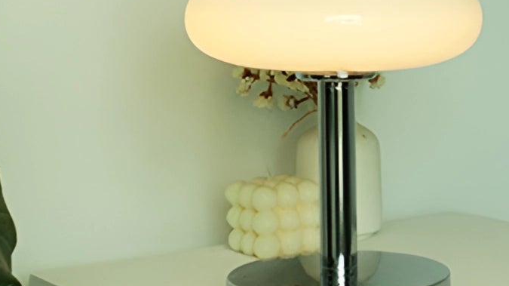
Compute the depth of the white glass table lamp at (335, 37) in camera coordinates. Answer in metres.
1.57 m
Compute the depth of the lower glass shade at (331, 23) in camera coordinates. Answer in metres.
1.57 m
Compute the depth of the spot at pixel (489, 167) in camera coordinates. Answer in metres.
2.15 m
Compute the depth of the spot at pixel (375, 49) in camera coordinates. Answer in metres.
1.58 m
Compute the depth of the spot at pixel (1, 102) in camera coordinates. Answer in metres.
1.87 m
